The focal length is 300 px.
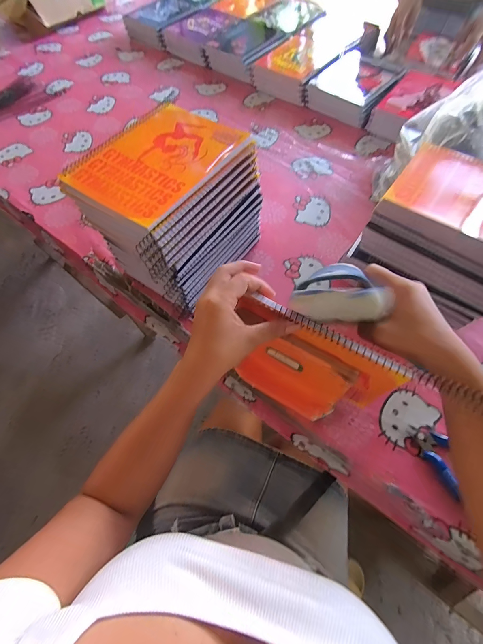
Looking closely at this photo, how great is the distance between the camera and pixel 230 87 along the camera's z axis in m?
0.811

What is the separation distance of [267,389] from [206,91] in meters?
0.816

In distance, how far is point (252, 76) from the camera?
79.3 centimetres

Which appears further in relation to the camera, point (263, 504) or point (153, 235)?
point (263, 504)

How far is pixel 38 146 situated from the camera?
2.321 ft

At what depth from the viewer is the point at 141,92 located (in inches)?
31.94

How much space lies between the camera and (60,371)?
1365mm

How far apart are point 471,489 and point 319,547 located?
29.3 centimetres

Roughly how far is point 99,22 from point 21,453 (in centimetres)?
161.8

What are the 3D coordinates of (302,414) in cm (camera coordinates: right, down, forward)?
(8.2, 12.4, 40.1)

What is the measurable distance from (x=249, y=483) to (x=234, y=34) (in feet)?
3.615

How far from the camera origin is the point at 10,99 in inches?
32.13

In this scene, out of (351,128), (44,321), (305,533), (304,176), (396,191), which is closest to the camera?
(396,191)

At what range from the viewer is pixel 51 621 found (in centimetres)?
17.1

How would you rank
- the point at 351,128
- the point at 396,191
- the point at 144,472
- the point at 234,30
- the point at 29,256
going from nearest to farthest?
the point at 144,472
the point at 396,191
the point at 351,128
the point at 234,30
the point at 29,256

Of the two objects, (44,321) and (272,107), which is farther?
(44,321)

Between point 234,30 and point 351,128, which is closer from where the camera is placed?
point 351,128

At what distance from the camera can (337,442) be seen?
393 mm

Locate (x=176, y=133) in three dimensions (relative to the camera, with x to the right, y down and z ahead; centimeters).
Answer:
(-8.7, -25.1, 40.0)

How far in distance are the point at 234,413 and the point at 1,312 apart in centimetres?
162.4

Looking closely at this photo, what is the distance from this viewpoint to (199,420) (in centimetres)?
60.1

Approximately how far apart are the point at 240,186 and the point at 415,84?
0.618 meters

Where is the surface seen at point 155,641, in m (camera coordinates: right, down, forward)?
(-0.049, 0.181, 0.170)
